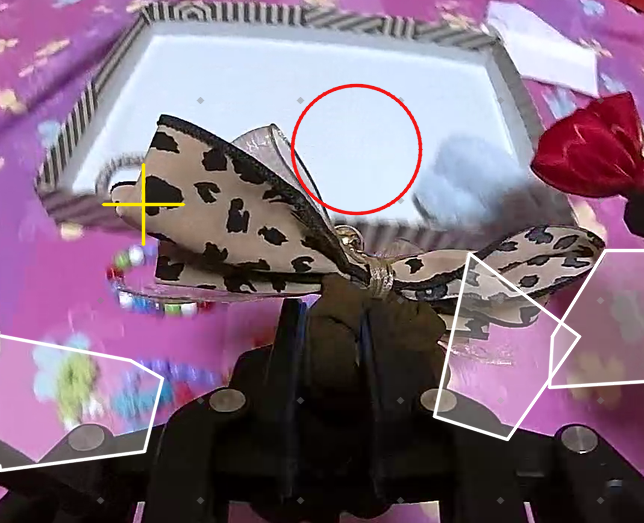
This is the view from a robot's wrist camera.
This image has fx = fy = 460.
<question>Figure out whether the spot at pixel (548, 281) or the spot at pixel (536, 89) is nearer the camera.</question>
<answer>spot at pixel (548, 281)</answer>
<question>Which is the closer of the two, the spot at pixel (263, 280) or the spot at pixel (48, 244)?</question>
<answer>spot at pixel (263, 280)</answer>
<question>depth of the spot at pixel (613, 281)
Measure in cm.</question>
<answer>27.3</answer>
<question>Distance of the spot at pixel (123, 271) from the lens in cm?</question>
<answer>25.2</answer>
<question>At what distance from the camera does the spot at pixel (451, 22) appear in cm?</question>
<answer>44.3</answer>
